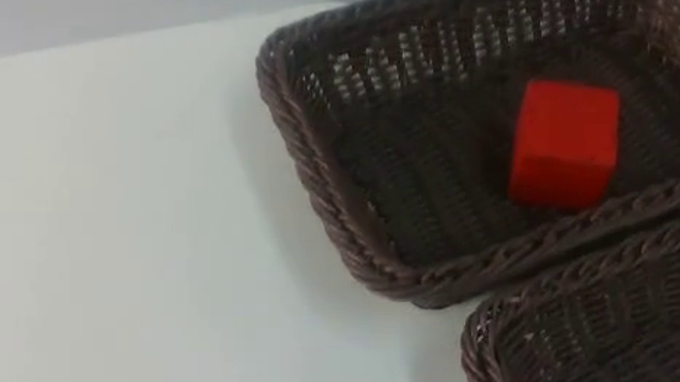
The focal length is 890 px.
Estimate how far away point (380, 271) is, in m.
0.413
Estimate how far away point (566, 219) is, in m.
0.436
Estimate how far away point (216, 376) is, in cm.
45.9
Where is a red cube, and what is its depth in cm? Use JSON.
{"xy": [568, 121], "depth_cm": 47.2}
